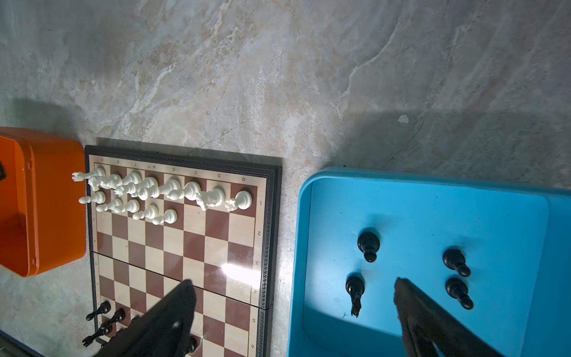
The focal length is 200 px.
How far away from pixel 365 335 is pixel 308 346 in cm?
6.0

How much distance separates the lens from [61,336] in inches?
14.82

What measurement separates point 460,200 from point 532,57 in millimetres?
110

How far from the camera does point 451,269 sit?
17.5 centimetres

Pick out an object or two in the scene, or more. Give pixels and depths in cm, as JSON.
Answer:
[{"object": "blue tray", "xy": [433, 210], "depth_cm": 17.4}]

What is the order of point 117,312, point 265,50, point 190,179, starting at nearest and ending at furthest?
point 265,50
point 190,179
point 117,312

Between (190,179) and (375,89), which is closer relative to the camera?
(375,89)

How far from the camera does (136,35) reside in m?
0.255

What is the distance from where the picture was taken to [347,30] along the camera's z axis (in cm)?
18.3

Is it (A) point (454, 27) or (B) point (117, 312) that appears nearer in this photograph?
(A) point (454, 27)

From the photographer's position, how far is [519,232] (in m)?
0.158

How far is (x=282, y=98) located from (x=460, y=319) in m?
0.250

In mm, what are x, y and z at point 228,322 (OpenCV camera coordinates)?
(-75, 160, 235)

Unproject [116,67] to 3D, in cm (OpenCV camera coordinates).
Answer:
(-23.8, -13.6, 27.0)

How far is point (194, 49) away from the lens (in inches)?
9.13

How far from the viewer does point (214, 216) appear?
0.228m

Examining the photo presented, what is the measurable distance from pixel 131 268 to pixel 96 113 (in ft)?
0.701

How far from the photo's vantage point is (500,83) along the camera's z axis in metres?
0.155
